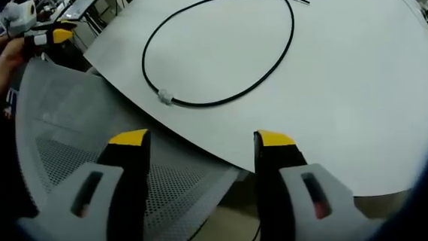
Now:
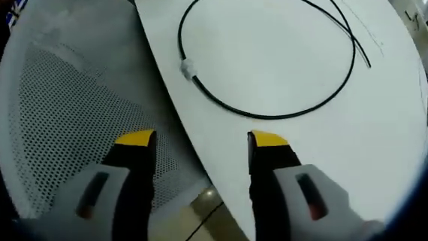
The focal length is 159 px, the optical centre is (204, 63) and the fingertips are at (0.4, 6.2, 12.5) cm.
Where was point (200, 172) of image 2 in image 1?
[223, 166]
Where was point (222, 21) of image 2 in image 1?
[174, 48]
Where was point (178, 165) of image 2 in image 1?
[203, 173]
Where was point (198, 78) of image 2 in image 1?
[177, 99]
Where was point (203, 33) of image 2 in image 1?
[163, 65]
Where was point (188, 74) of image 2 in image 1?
[167, 100]
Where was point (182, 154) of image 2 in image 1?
[199, 161]
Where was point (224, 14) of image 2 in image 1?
[174, 42]
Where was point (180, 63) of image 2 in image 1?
[157, 96]
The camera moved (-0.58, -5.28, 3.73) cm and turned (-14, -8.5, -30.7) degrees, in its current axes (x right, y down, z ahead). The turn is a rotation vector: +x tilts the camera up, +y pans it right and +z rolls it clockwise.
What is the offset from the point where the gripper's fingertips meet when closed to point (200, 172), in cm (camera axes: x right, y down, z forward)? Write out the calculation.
In image 1: (223, 166)
Lens distortion: too large to triangulate
Depth ≈ 19.4 cm
Right of the camera ≈ -0.6 cm
Down from the camera ≈ 16.0 cm
From the fingertips = (right, down, depth) − fingertips = (-0.6, 16.0, 19.4) − (0.4, 6.2, 12.5) = (-1.0, 9.8, 6.9) cm
Between the fingers? no
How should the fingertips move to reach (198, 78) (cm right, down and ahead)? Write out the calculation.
In image 1: (177, 99)
Lens distortion: small
Without the rotation = (177, 99) rotated by (14, 8.5, 30.7) degrees = (196, 49)
Disparity in y = 49 − 78 = -29 px
Pixels from centre = 49 − 63 = -14 px
Depth = (focal length × move down − pixels from centre × move ahead) ÷ disparity = (159 × (-5.28) − (-14) × 3.73) ÷ (-29) = (-839.52 − (-52.22)) ÷ (-29) = -787.3 ÷ (-29) = 27.1 cm
Right of the camera = (x − centre x) × depth ÷ focal length = (198 − 204) × 27.1 ÷ 159 = -1.0 cm
Down from the camera = (y − centre y) × depth ÷ focal length = (78 − 63) × 27.1 ÷ 159 = 2.6 cm
From the fingertips = (right, down, depth) − fingertips = (-1.0, 2.6, 27.1) − (0.4, 6.2, 12.5) = (-1.4, -3.6, 14.6) cm
Between the fingers? no
